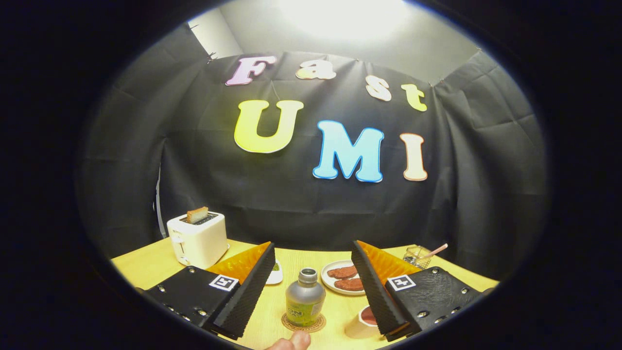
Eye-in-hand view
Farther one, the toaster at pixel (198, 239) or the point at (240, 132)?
The point at (240, 132).
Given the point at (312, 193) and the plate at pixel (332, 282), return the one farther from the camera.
The point at (312, 193).
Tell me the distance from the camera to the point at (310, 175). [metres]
0.642 metres.
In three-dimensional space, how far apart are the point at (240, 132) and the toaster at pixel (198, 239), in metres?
0.519 metres.
